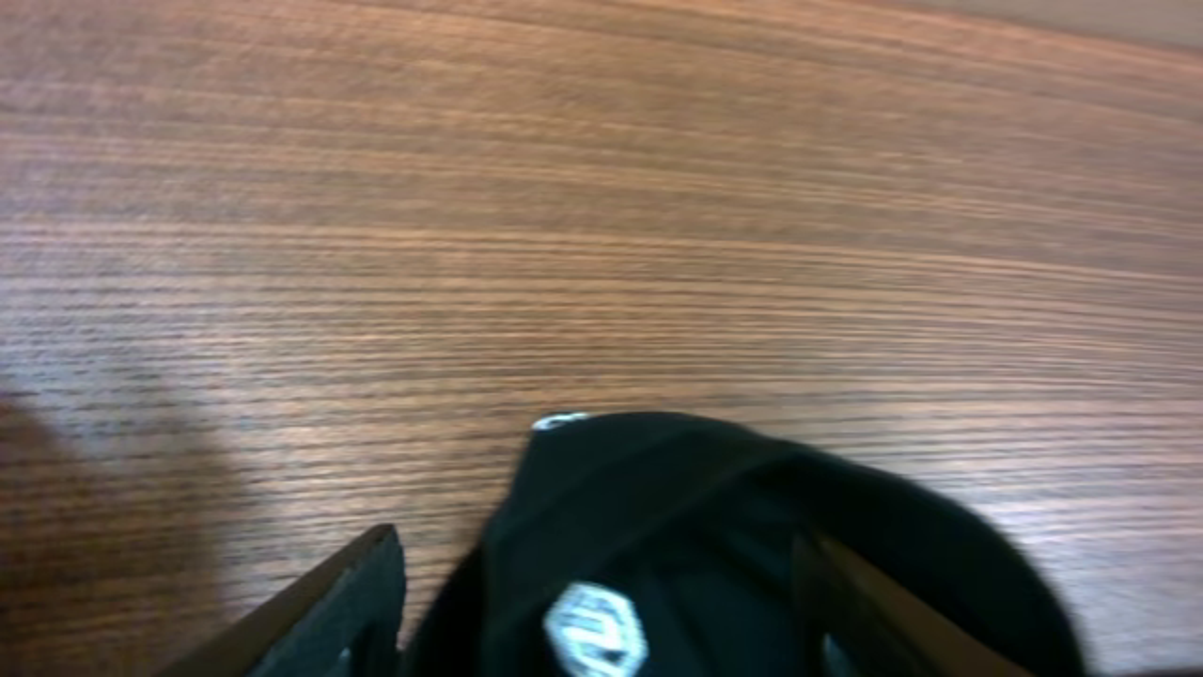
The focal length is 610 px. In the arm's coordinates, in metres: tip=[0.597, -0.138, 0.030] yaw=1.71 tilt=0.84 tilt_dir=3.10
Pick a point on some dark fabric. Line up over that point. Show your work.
Dark fabric: pixel (662, 501)
Spot straight below the gripper: (566, 560)
Gap right in the picture ≈ 0.020 m
Gap up in the picture ≈ 0.012 m
Picture right, in the arm's axes = (cos(yaw), sin(yaw)) = (cos(1.71), sin(1.71)) = (-0.139, 0.990)
Picture up, in the arm's axes = (-sin(yaw), cos(yaw)) = (-0.990, -0.139)
Move = gap right * picture right + gap up * picture up = 0.020 * (-0.139, 0.990) + 0.012 * (-0.990, -0.139) = (-0.015, 0.018) m
Target = tip + move = (0.597, -0.138) + (-0.015, 0.018) = (0.582, -0.120) m
Distance to move = sqrt((-0.015)^2 + 0.018^2) = 0.023 m
Lined up before moving (within 0.02 m)? 0.023 >= 0.02, so no
